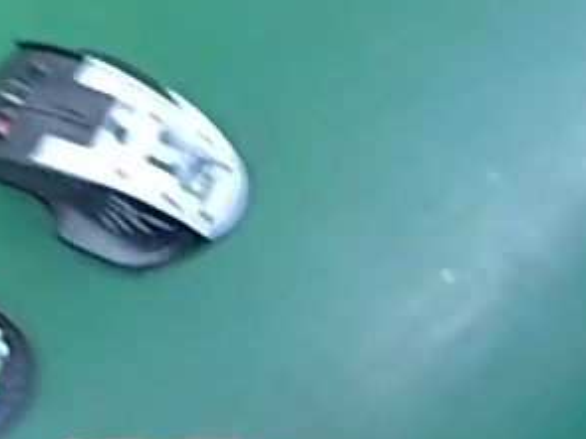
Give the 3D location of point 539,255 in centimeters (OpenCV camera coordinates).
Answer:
(10.0, 1.5, 48.3)

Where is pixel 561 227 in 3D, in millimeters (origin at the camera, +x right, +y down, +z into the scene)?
(109, 4, 485)

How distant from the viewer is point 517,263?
1.584 ft

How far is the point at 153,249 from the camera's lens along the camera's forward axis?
0.45m

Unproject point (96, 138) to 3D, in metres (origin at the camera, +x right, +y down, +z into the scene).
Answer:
(-0.076, -0.031, 0.433)

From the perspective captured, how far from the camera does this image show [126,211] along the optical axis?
17.28 inches

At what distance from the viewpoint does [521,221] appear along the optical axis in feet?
1.59

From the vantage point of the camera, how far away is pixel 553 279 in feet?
1.58

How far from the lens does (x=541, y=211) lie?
1.593 ft

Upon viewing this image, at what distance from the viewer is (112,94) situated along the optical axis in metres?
0.44

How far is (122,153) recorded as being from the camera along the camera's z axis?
43.7 centimetres

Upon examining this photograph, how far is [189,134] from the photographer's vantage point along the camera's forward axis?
0.46m
